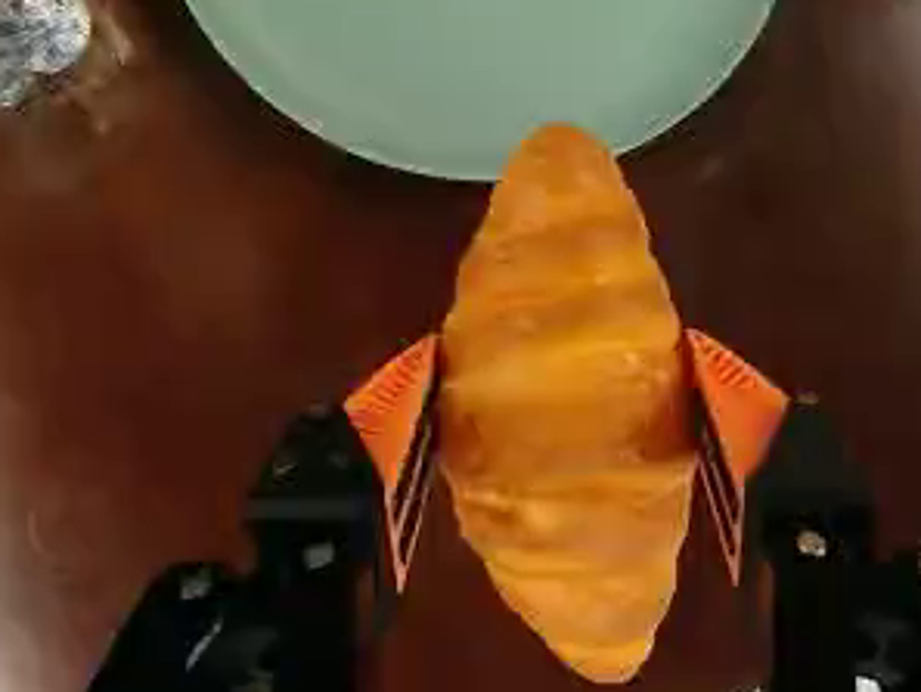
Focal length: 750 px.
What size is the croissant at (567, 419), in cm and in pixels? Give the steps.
Real span ≈ 13.2 cm
Opposite edges: (567, 128), (567, 662)
Span in pixels = 662 - 128 = 534 px
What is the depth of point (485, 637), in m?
0.294
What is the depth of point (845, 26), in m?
0.324
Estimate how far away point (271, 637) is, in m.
0.115
